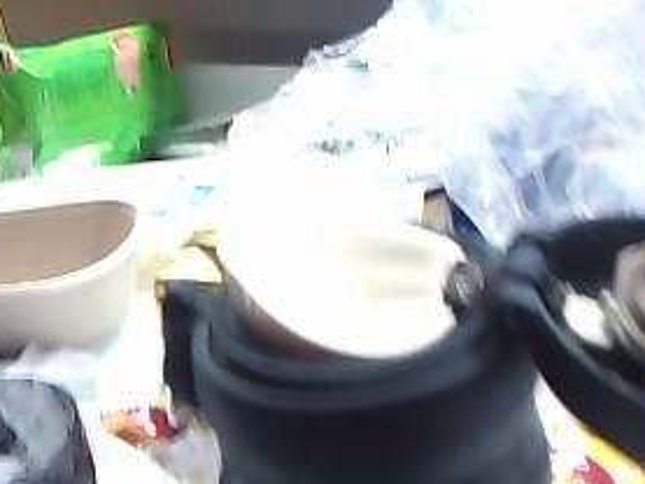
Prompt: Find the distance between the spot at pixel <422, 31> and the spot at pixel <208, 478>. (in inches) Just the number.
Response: 8.8

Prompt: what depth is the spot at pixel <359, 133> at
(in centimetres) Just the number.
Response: 55.0

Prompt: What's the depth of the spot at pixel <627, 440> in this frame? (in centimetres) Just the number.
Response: 15.6

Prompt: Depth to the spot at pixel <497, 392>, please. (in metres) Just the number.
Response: 0.169

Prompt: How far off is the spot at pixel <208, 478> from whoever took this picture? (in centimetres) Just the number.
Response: 39.9

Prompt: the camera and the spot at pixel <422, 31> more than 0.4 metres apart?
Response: Yes.

